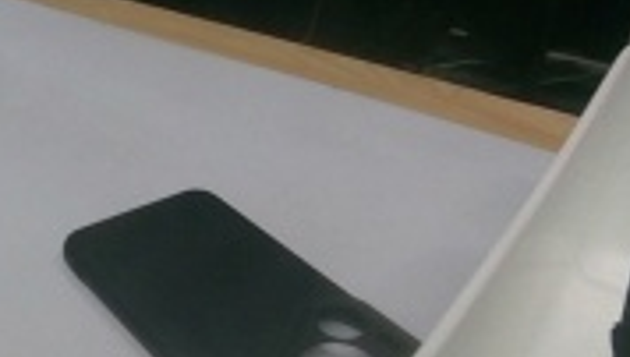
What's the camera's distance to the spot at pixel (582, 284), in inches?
It's roughly 12.6 inches from the lens.
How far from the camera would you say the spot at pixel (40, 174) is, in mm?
Roughly 375 millimetres from the viewpoint.
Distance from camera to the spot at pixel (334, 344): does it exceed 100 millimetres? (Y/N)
Y
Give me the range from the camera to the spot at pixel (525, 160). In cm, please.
I'd estimate 42.1 centimetres.
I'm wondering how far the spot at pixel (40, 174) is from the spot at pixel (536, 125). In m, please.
Looks like 0.303 metres.
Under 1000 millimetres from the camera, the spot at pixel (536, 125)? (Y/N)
Y
